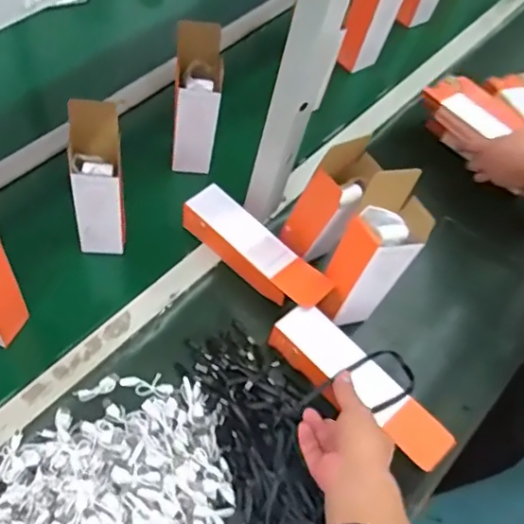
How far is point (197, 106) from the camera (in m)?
0.81
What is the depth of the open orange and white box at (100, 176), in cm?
75.3
